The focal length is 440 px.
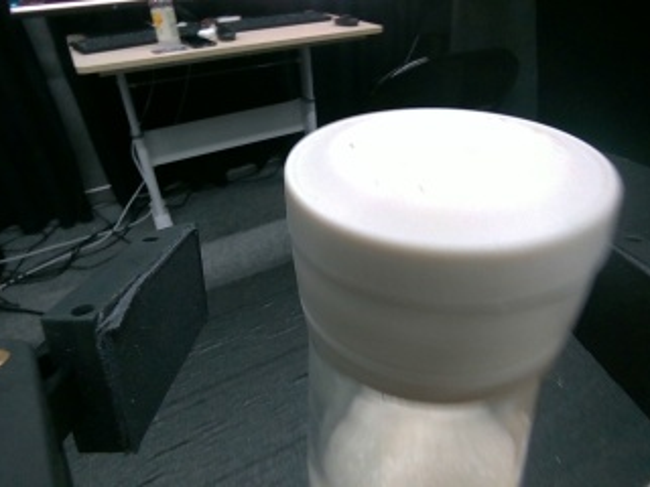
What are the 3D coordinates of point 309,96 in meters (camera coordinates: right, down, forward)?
(-0.068, -0.672, 2.015)

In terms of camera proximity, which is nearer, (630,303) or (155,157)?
(630,303)

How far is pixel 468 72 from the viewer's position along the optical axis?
1098 mm

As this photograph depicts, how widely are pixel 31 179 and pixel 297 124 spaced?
1.159 m

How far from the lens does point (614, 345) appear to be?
83 millimetres

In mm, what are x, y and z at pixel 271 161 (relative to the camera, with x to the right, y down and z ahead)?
(-283, -436, 2358)

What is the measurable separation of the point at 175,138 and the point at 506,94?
1.303m

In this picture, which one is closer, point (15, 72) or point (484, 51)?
point (484, 51)

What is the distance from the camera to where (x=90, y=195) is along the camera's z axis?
2.087m

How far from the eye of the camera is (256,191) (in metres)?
2.159

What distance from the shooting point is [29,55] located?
1699 mm

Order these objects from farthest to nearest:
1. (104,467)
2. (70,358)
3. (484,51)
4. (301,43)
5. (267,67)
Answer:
1. (267,67)
2. (301,43)
3. (484,51)
4. (104,467)
5. (70,358)

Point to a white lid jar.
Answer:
(449, 203)

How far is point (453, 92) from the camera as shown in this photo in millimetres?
1112

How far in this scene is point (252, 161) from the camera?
7.608ft

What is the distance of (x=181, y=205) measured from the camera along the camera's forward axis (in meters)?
2.057

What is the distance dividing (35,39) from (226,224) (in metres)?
0.990

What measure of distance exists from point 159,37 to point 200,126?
422mm
